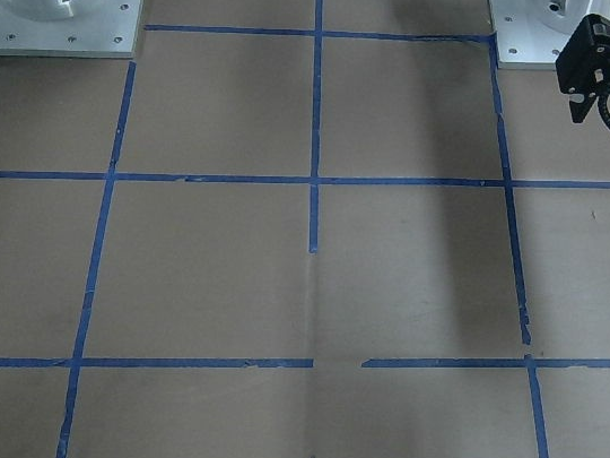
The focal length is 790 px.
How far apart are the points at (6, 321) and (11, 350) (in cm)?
3.8
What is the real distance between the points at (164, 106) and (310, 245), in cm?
28.2
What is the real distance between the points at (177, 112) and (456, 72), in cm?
37.4
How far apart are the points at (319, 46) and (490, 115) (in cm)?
25.6
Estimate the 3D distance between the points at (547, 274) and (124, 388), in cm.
49.0
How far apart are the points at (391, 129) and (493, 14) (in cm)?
24.8
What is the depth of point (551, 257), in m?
0.937
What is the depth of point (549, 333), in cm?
88.1
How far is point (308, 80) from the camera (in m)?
1.043
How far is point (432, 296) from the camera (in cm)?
90.1
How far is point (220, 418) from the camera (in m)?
0.820
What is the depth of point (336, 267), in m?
0.912
